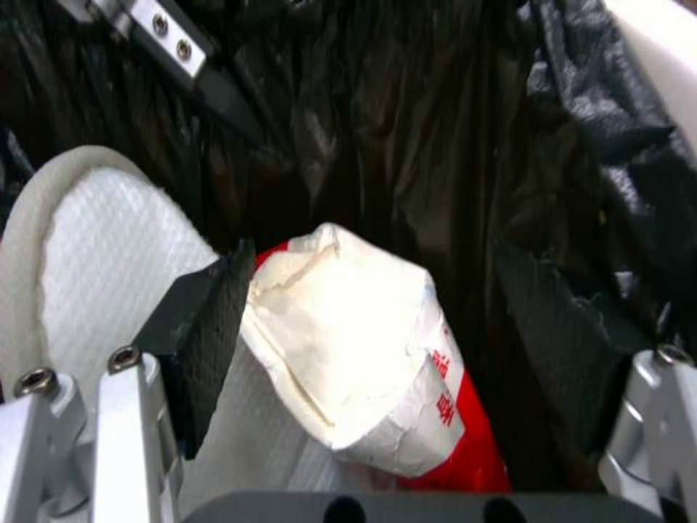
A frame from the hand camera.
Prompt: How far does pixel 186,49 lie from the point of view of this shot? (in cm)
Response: 14.3cm.

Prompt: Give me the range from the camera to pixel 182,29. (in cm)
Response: 14.1cm.

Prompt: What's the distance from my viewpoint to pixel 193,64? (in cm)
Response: 14.4cm.

